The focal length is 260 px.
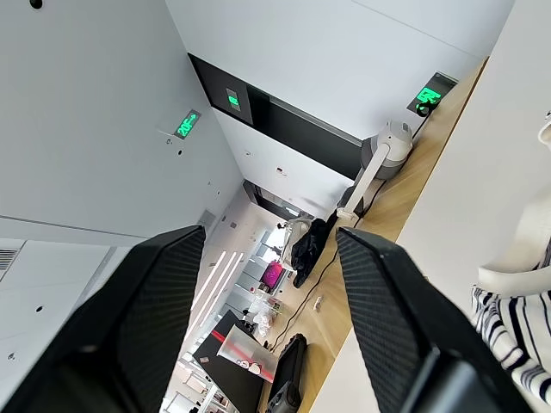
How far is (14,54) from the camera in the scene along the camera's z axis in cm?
129.1

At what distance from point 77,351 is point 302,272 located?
1.244 meters

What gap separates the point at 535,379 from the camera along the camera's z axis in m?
0.135

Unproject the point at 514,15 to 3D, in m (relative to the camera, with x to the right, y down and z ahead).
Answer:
(0.415, -0.358, 0.438)

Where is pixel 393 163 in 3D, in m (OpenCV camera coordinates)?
(0.276, -0.136, 0.616)

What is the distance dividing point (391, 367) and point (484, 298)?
0.600 feet

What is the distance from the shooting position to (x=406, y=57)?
1.244 meters

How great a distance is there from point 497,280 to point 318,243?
0.999 meters

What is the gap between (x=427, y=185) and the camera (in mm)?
432

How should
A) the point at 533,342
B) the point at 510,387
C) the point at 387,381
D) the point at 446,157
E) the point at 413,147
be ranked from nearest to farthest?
the point at 510,387
the point at 387,381
the point at 533,342
the point at 446,157
the point at 413,147

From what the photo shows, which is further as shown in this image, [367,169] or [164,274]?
[367,169]

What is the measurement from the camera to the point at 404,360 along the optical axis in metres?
0.057

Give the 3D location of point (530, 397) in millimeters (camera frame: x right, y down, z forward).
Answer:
(134, 94, 133)

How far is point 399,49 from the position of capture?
1.232 m

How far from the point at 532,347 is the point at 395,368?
150 millimetres

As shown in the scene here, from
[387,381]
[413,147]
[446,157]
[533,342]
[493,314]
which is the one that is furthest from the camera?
[413,147]

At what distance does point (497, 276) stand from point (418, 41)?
4.447ft

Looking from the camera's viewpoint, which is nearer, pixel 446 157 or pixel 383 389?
pixel 383 389

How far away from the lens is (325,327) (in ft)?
1.801

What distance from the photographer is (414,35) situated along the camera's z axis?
1.137 m

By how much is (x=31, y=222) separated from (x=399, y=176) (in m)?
2.310

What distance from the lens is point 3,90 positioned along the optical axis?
4.363 ft

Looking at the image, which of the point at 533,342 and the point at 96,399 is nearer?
the point at 96,399
